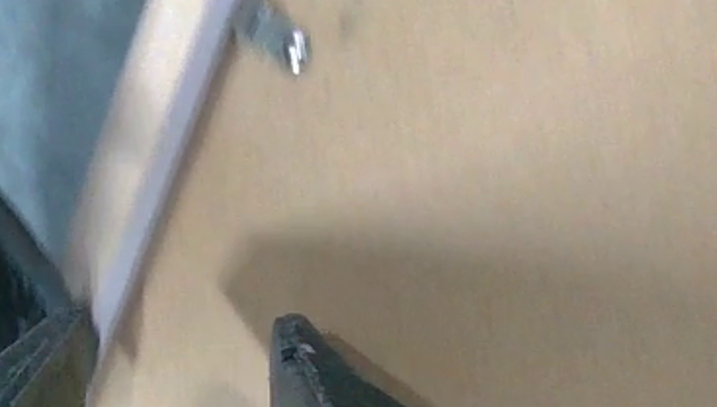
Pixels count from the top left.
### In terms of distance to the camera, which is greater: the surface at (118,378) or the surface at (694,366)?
I'd go with the surface at (118,378).

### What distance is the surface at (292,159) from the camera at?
159 mm or so.

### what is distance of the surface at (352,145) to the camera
Around 153 mm.

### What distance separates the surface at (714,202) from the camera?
It's 124 mm away.

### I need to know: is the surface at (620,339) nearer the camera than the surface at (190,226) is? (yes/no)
Yes

